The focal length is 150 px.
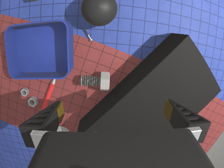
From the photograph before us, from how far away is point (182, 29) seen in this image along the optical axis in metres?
0.261

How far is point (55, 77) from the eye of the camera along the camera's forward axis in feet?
0.790

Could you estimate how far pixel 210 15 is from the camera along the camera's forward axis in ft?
0.823

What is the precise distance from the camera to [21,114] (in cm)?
30.4

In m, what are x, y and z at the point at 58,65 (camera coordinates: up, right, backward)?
(0.035, -0.098, -0.270)

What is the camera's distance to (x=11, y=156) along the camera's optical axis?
0.354m

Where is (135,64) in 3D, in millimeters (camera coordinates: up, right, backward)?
(37, 43, -280)

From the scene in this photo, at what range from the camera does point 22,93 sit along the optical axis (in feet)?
0.917

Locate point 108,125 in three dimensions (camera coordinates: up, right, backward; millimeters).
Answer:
(-69, -5, -247)

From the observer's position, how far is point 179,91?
0.232 meters

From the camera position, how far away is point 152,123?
9.84 inches

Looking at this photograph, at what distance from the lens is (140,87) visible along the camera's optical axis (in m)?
0.226
